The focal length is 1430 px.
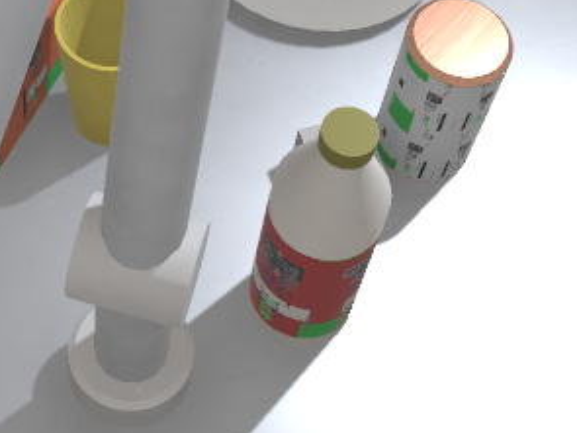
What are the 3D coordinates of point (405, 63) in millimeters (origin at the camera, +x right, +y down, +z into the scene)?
(71, -93, 866)

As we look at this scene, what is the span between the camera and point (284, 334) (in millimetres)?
870

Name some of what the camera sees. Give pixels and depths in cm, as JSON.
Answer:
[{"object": "can", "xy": [443, 87], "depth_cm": 85.2}, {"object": "bottle", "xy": [319, 232], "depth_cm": 75.9}]

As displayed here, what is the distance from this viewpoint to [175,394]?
82.7 centimetres

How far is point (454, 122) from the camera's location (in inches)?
34.78

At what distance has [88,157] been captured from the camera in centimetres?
92.9

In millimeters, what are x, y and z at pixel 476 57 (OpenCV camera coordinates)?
(112, -95, 854)

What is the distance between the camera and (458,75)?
2.778 ft

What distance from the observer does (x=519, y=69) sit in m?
1.01

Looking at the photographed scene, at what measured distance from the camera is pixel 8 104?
0.916 feet

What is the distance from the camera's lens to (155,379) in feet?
2.71
